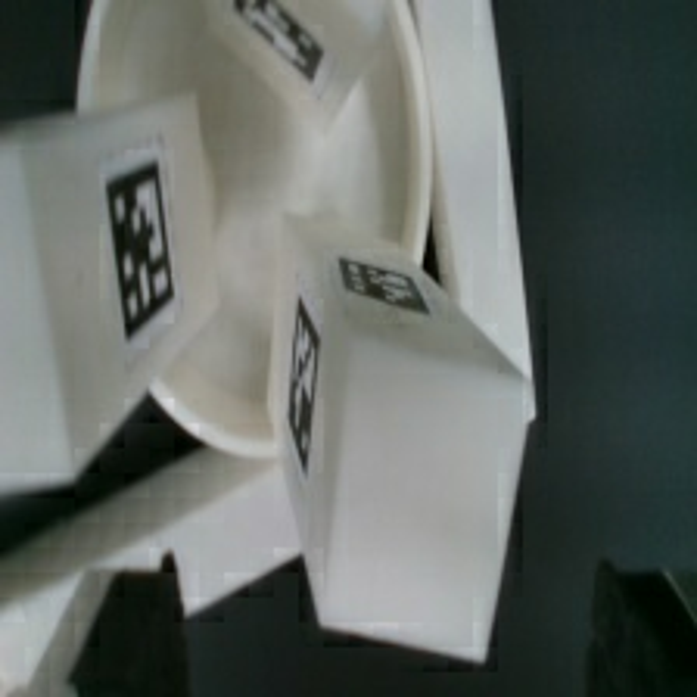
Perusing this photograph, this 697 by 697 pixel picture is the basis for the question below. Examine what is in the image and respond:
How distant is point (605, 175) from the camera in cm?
18.5

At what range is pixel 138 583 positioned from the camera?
7.7 cm

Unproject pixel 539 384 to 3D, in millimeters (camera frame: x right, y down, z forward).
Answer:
(75, 9, 198)

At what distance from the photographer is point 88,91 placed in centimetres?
13.8

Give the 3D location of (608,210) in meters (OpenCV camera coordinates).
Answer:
(0.097, -0.028, 0.187)

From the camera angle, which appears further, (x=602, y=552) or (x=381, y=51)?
(x=602, y=552)

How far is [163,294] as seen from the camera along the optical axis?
4.80 inches

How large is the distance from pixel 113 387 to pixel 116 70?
0.074m

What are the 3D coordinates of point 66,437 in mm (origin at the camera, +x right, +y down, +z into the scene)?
(-52, 10, 90)

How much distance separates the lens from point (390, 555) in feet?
0.324

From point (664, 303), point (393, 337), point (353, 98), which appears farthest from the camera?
point (664, 303)

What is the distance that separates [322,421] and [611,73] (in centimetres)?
13.9

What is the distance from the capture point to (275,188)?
16.7 centimetres

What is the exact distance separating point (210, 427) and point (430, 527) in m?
0.085

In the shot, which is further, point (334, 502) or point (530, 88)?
point (530, 88)

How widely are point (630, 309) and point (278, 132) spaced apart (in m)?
0.142

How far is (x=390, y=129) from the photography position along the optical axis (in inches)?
6.44

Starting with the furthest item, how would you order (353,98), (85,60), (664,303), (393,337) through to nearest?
(664,303) → (353,98) → (85,60) → (393,337)

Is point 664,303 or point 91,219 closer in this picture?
point 91,219

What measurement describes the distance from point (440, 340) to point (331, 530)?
3.1 centimetres

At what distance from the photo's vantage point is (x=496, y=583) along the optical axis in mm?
102

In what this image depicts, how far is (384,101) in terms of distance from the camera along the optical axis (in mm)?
162

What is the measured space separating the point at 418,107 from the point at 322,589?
3.34 inches
